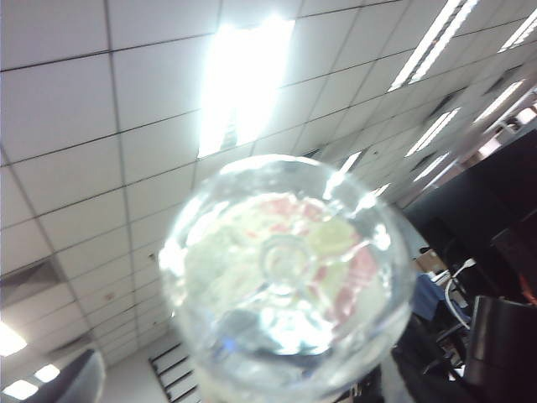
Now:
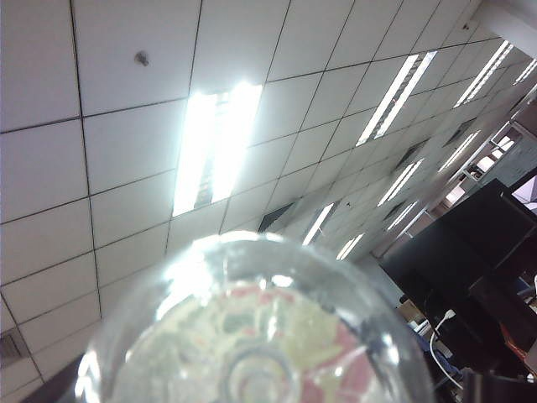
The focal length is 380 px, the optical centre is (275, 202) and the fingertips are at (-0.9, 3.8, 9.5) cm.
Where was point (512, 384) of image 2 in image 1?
[520, 308]
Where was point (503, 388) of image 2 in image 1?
[510, 312]
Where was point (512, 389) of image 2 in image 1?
[519, 313]
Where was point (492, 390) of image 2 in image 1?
[500, 313]
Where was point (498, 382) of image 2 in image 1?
[507, 306]
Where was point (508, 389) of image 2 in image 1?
[515, 313]
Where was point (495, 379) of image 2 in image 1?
[504, 304]
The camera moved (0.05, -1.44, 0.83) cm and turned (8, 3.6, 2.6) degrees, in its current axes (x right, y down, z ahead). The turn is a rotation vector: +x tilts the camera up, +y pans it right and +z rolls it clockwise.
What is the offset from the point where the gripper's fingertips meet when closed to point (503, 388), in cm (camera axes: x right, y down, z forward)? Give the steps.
Match in image 1: (510, 312)
Lens distortion: small
With the camera's turn undone = (510, 312) rotated by (-8, -3.6, -2.6) degrees = (495, 356)
Disparity in y = 356 - 388 = -32 px
Pixels from centre = 356 - 202 = 154 px
Depth = (focal length × move down - pixels from centre × move ahead) / disparity = (380 × (-1.44) - 154 × 0.83) / (-32) = (-547.2 - 127.82) / (-32) = -675.02 / (-32) = 21.1 cm
Right of the camera = (x - centre x) × depth / focal length = (503 - 275) × 21.1 / 380 = 12.7 cm
Down from the camera = (y - centre y) × depth / focal length = (388 - 202) × 21.1 / 380 = 10.3 cm
Offset = (right, down, depth) - fingertips = (12.7, 10.3, 21.1) - (-0.9, 3.8, 9.5) = (13.6, 6.5, 11.6) cm
Between the fingers? no
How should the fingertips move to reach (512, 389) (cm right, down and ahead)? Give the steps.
Match in image 1: (519, 313)
Lens distortion: small
With the camera's turn undone = (519, 313) rotated by (-8, -3.6, -2.6) degrees = (503, 357)
Disparity in y = 357 - 389 = -32 px
Pixels from centre = 357 - 202 = 155 px
Depth = (focal length × move down - pixels from centre × move ahead) / disparity = (380 × (-1.44) - 155 × 0.83) / (-32) = (-547.2 - 128.65) / (-32) = -675.85 / (-32) = 21.1 cm
Right of the camera = (x - centre x) × depth / focal length = (512 - 275) × 21.1 / 380 = 13.2 cm
Down from the camera = (y - centre y) × depth / focal length = (389 - 202) × 21.1 / 380 = 10.4 cm
Offset = (right, down, depth) - fingertips = (13.2, 10.4, 21.1) - (-0.9, 3.8, 9.5) = (14.1, 6.6, 11.6) cm
Between the fingers? no
